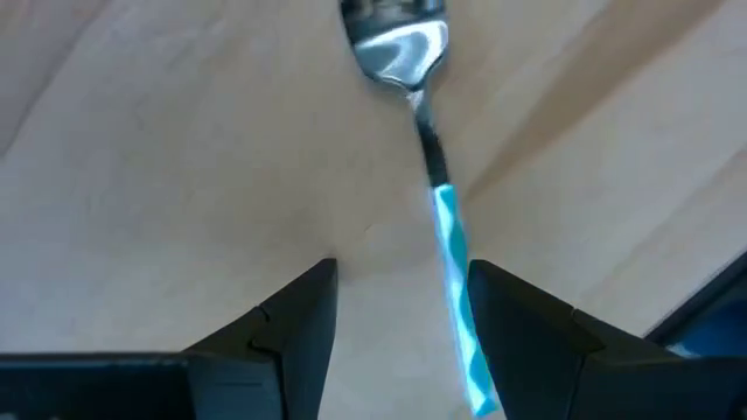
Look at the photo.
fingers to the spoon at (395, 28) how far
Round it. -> approx. 7 cm
